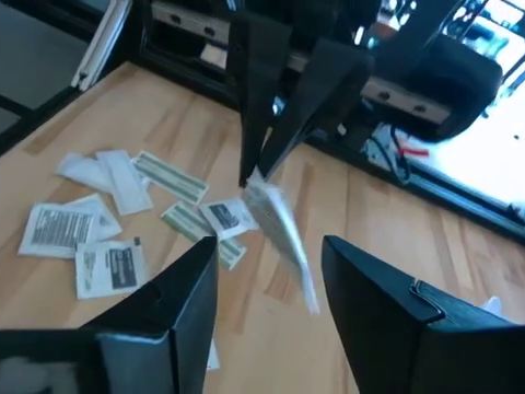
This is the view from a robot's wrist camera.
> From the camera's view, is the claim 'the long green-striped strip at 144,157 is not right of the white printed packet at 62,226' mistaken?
yes
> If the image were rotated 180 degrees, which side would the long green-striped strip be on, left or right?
right
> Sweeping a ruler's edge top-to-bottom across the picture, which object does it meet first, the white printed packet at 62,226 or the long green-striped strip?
the long green-striped strip
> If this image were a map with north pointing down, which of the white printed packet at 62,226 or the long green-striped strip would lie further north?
the white printed packet
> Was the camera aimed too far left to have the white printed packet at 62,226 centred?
no
